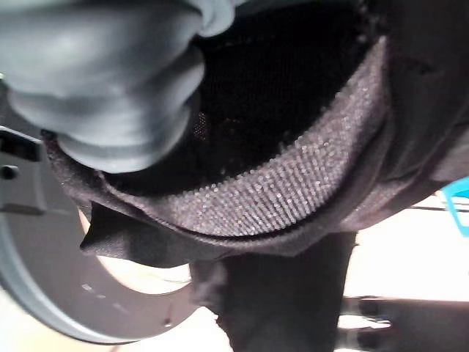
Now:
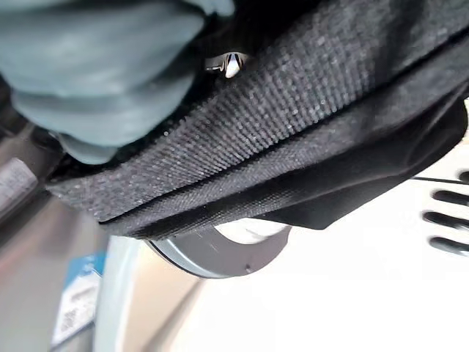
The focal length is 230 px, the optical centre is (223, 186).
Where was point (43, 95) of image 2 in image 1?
on the gripper
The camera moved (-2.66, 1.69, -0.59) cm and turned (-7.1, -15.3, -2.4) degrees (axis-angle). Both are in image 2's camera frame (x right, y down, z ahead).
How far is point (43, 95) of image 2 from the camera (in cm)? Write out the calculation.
In image 1: it moves with the camera, so can't triangulate
Estimated depth ≈ 6.2 cm
